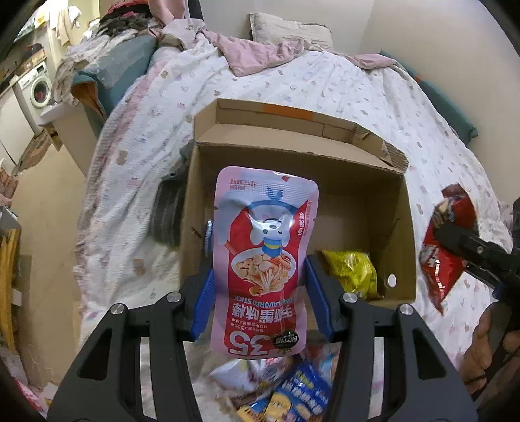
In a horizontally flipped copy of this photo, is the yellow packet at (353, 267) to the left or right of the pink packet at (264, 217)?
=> left
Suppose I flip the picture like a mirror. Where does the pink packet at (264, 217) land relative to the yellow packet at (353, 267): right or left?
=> right
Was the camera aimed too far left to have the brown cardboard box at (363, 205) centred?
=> yes
